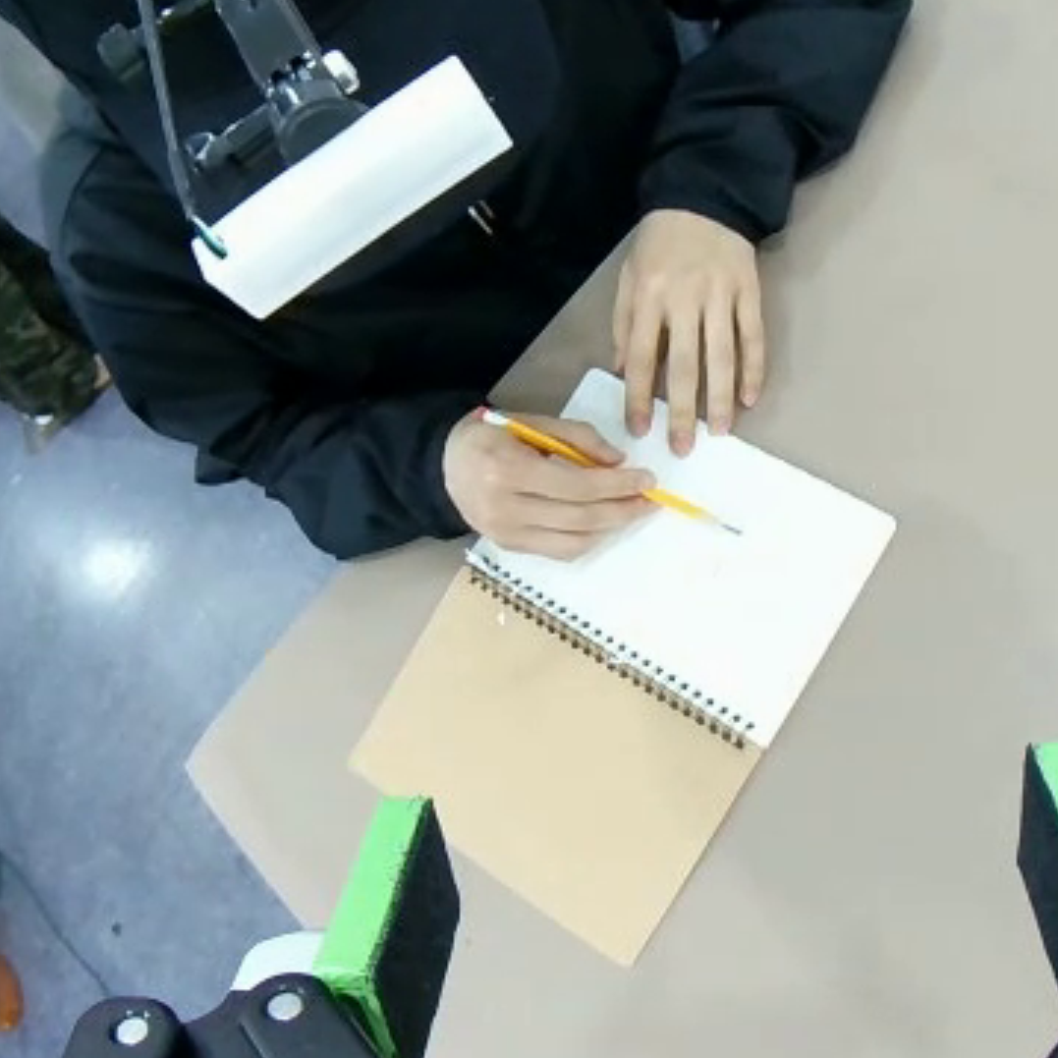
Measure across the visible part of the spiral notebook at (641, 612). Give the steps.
Physical span ~ 28.1 cm
Edge pixels: (483, 867), (744, 447)
Apparent span = sqrt((744 - 483)**2 + (867 - 447)**2) = 494 px
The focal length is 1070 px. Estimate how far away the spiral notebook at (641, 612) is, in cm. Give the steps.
Depth = focal length * physical span / apparent span = 1070 * 28.1 / 494 = 60.9 cm
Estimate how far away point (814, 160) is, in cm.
63.3
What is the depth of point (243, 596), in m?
1.704
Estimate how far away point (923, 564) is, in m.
0.552
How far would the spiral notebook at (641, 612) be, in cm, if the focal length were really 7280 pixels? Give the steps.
Depth = focal length * physical span / apparent span = 7280 * 28.1 / 494 = 414.1 cm
